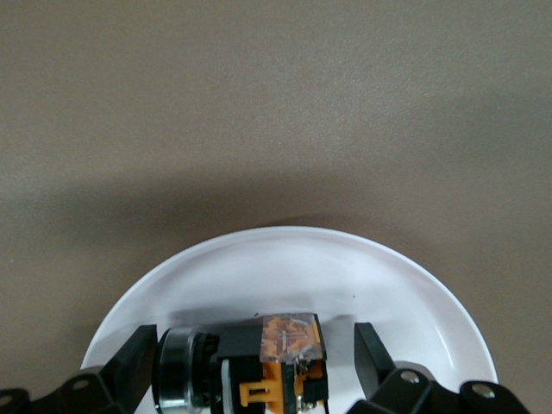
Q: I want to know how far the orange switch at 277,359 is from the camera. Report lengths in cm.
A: 12.2
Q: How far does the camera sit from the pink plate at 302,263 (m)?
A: 0.143
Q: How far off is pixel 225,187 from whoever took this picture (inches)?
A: 5.8
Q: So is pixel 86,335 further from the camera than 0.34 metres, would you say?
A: No
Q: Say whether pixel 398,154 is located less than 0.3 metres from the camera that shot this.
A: Yes
